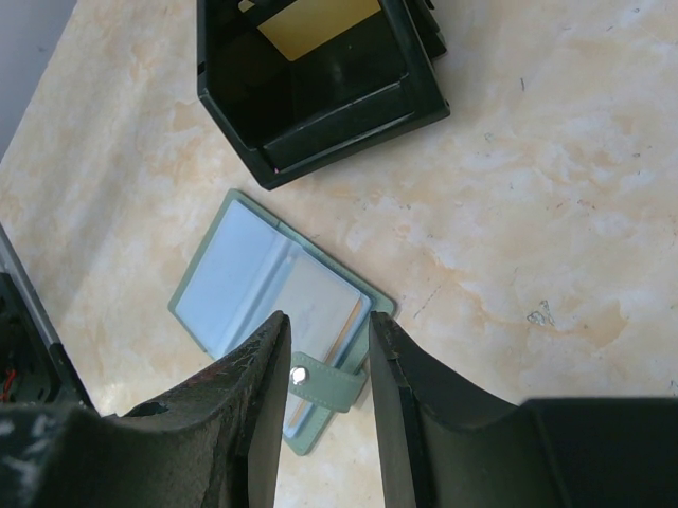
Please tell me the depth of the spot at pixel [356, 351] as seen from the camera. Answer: 25.0 centimeters
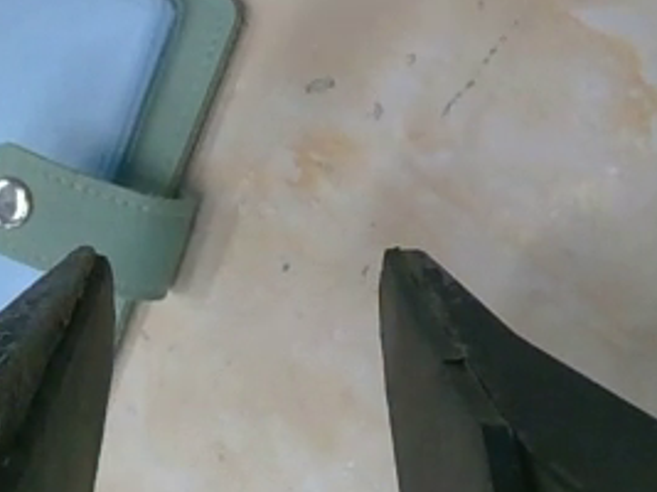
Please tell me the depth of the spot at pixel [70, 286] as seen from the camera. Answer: 12.3 centimeters
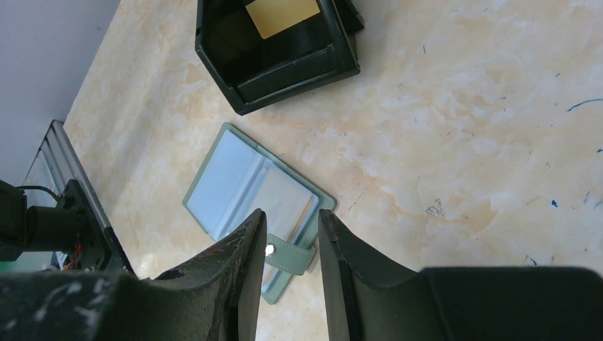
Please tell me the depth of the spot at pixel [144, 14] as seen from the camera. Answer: 49.4 centimeters
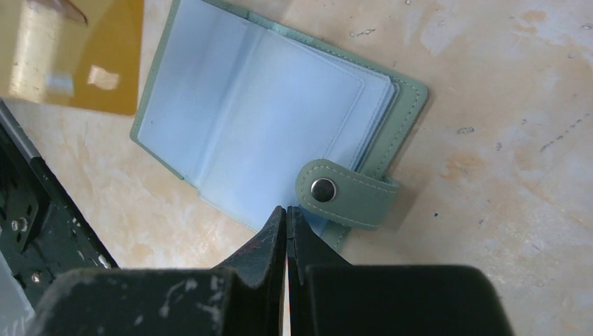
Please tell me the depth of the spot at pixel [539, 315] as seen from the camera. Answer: 11.4 centimeters
